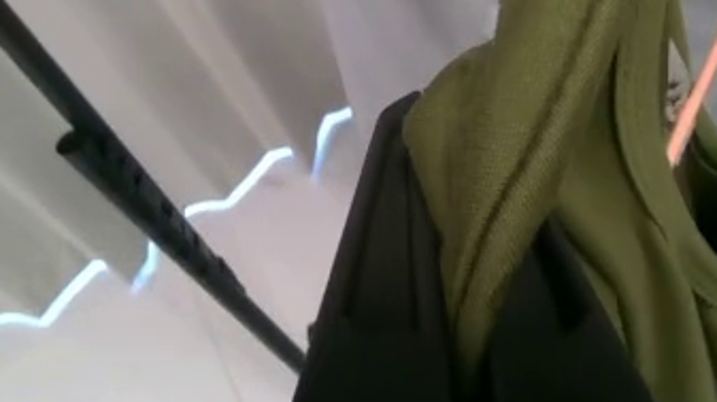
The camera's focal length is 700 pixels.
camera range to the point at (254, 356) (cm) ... 124.0
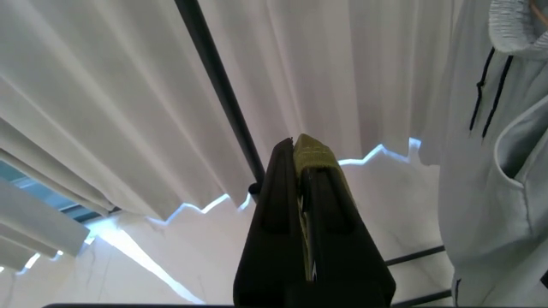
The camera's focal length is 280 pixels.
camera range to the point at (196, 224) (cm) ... 137.8
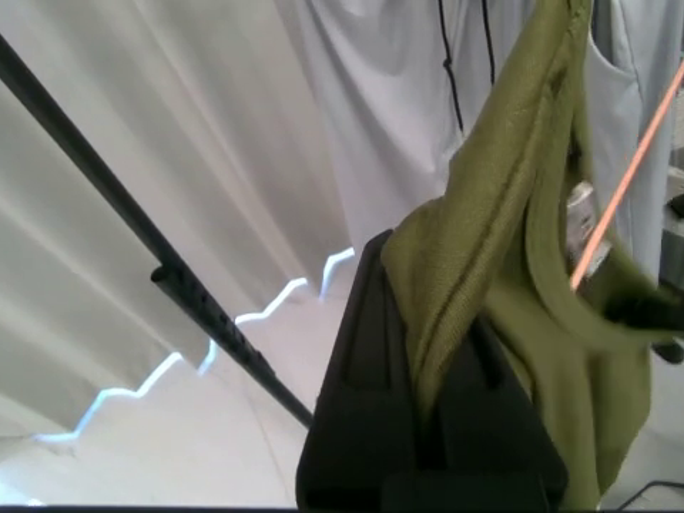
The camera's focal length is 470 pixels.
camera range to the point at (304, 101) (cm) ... 112.4
